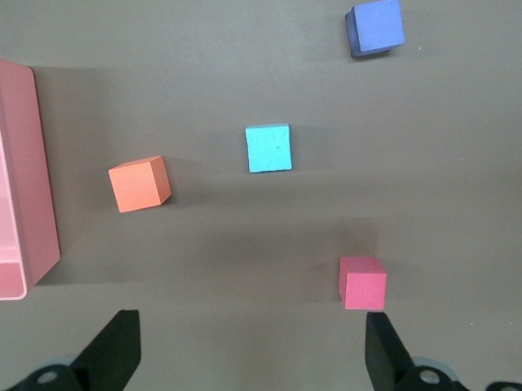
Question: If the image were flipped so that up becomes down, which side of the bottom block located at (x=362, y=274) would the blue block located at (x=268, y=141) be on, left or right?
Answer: left

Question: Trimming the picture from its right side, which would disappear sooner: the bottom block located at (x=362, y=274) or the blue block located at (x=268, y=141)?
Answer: the bottom block

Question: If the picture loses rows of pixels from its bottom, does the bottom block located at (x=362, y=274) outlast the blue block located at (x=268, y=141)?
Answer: no

